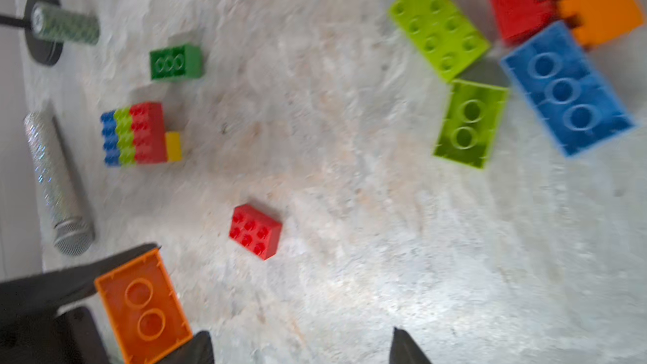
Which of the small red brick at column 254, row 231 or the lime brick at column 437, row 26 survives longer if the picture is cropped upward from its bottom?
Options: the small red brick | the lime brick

the lime brick

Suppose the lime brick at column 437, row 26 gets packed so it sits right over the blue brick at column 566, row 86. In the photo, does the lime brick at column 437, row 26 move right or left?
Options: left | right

right

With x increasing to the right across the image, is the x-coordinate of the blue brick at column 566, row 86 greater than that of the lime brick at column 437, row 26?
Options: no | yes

yes

